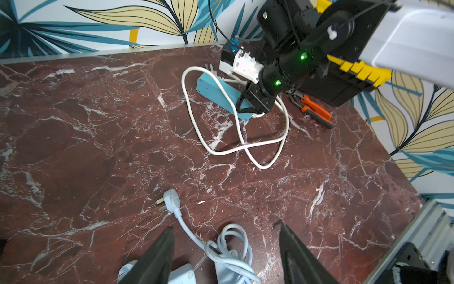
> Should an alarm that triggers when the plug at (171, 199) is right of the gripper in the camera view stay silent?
yes
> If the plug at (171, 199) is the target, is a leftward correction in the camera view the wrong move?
no
